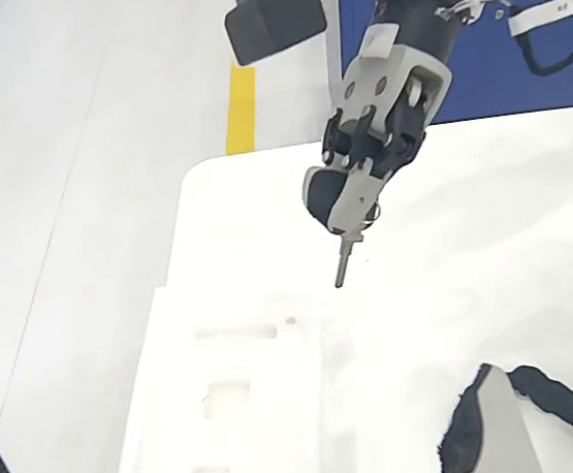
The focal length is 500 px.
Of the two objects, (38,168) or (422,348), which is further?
(38,168)

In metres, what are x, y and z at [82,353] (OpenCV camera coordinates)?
(-0.564, 0.314, 1.285)

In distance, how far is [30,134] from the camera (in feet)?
6.74

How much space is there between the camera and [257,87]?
1983mm

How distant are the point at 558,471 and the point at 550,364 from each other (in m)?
0.11

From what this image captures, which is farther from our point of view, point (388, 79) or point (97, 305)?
point (97, 305)

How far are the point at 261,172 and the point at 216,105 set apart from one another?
1268mm

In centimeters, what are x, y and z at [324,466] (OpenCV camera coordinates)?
(4.1, 22.4, 46.3)

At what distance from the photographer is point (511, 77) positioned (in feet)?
4.39

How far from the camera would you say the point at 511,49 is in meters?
1.28

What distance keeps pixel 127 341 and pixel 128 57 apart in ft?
4.92

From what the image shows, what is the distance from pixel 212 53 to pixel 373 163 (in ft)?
6.61

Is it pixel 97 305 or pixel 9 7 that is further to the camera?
pixel 9 7

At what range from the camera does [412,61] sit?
0.33 m

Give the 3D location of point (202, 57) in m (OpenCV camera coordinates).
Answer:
(-0.351, -0.734, 2.190)

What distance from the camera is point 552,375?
0.50 metres

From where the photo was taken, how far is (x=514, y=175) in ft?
2.26

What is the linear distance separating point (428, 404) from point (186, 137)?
1.54 m

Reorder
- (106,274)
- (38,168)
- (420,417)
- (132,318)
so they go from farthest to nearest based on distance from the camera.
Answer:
(38,168), (106,274), (132,318), (420,417)

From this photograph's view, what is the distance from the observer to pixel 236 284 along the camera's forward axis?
630 mm

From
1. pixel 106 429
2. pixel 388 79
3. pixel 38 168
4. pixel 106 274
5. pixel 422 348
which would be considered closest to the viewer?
pixel 388 79

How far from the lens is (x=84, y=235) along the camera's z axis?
1.60 metres

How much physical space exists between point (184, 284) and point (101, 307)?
85.8cm
